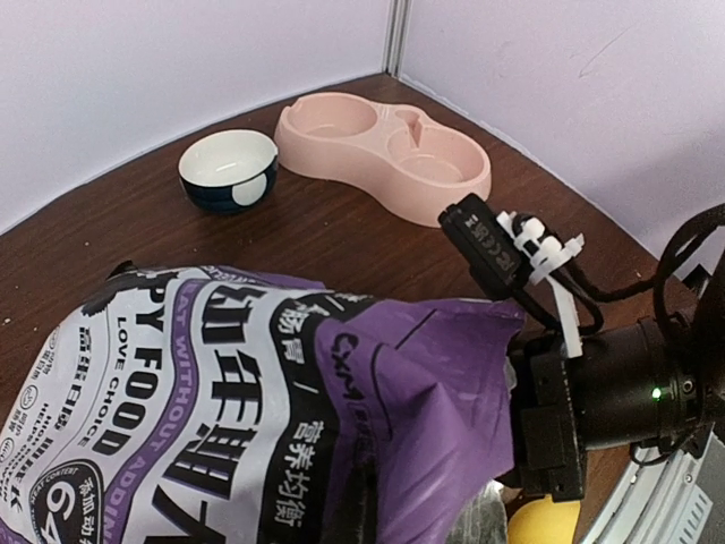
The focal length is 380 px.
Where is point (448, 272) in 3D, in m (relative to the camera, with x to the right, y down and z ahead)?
(0.080, -0.012, 0.398)

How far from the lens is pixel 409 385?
80 millimetres

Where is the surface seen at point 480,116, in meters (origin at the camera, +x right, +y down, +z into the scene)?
(0.206, -0.318, 0.656)

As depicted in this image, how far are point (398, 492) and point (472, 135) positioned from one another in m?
0.61

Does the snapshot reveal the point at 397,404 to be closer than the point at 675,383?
Yes

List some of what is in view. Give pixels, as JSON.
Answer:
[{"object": "printed bag", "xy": [227, 385]}]

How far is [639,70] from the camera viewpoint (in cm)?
39.3

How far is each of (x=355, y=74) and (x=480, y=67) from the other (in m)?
0.26

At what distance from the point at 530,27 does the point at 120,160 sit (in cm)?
68.2

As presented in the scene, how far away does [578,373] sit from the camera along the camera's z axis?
142mm

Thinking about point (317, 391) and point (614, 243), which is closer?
point (317, 391)

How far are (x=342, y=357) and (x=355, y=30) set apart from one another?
2.358ft

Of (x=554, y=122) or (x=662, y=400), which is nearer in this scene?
(x=662, y=400)

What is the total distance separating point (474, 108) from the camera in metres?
0.66

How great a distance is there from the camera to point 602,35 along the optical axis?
406mm

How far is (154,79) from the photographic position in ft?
1.45

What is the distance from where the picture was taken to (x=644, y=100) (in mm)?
412

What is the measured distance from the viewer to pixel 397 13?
629 mm
